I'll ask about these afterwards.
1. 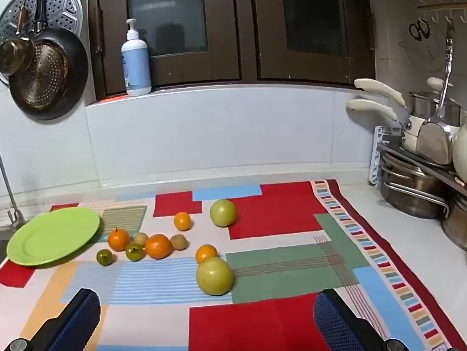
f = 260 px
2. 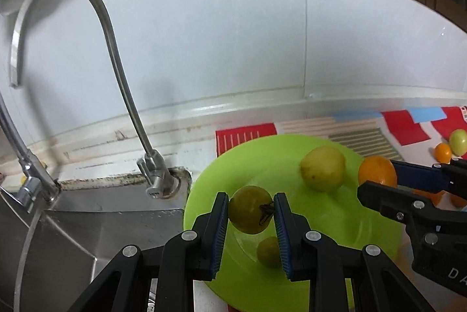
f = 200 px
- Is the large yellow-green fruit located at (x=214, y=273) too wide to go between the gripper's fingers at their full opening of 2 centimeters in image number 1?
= Yes
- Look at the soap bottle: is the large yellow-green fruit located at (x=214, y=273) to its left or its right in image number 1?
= right
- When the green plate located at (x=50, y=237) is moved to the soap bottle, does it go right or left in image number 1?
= right
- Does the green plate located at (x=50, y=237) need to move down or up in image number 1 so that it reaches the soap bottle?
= up
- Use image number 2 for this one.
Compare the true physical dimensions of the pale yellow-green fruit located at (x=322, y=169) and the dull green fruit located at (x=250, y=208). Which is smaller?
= dull green fruit
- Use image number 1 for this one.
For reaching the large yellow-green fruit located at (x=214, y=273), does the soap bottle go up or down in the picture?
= down
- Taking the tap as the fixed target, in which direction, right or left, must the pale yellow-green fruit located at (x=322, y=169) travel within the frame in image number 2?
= left
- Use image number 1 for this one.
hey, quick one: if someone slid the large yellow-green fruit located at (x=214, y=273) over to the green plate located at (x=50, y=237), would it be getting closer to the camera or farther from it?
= farther
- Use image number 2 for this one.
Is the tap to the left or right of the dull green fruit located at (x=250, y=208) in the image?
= left
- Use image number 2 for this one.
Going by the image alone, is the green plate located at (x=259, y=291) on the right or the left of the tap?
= right
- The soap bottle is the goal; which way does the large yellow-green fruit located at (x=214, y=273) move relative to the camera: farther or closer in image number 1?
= farther
